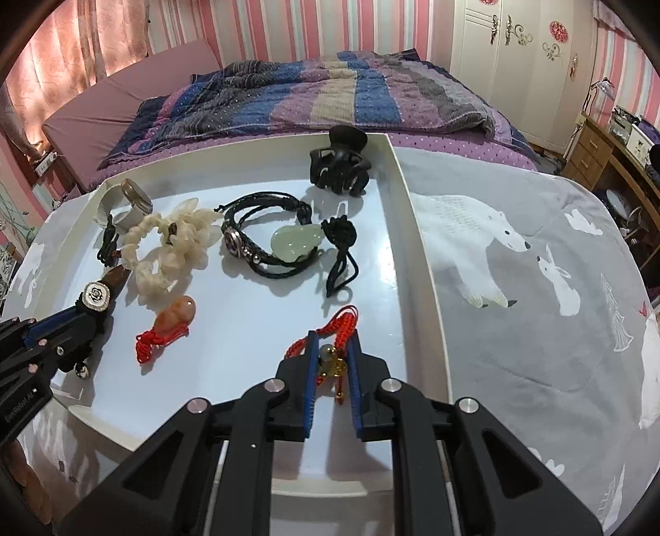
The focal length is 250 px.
Q: Of two statements, 'the grey cloth near 536,330 is left of the centre' and 'the grey cloth near 536,330 is right of the centre', which is true, the first or the second?
(A) the second
(B) the first
A: (A) the second
Q: To look directly at the grey cloth near 536,330, should a person sharing the camera's viewpoint turn right or left?
(A) left
(B) right
A: (B) right
